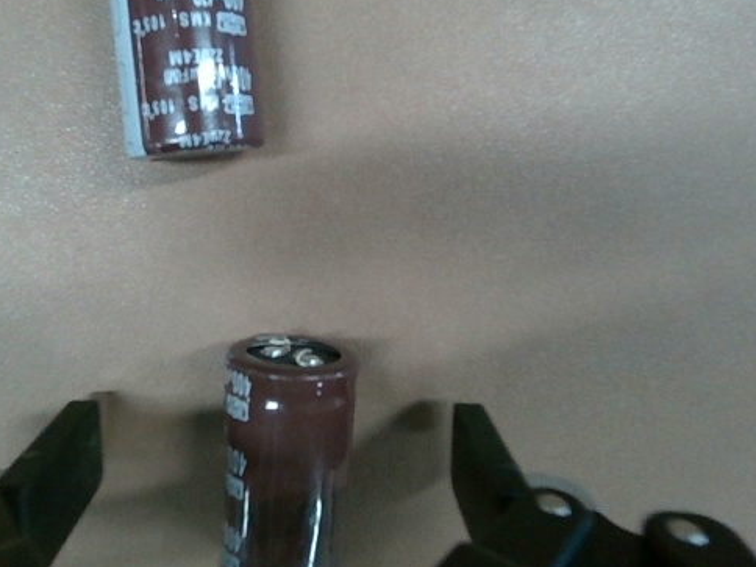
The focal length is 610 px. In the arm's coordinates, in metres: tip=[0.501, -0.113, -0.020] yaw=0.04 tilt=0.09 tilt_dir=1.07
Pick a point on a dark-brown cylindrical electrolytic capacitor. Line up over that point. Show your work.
Dark-brown cylindrical electrolytic capacitor: pixel (289, 385)
Where the gripper would land: (276, 437)
Error right in the picture: about 0.004 m
Error up in the picture: about 0.027 m
Picture right, in the arm's axes = (cos(yaw), sin(yaw)) = (cos(0.04), sin(0.04)) = (0.999, 0.040)
Picture up, in the arm's axes = (-sin(yaw), cos(yaw)) = (-0.040, 0.999)
Move = error right * picture right + error up * picture up = 0.004 * (0.999, 0.040) + 0.027 * (-0.040, 0.999) = (0.003, 0.027) m
Target = tip + move = (0.501, -0.113) + (0.003, 0.027) = (0.504, -0.086) m
Length of the move = sqrt(0.003^2 + 0.027^2) = 0.027 m
Lined up already (within 0.02 m)? 0.027 >= 0.02, so no
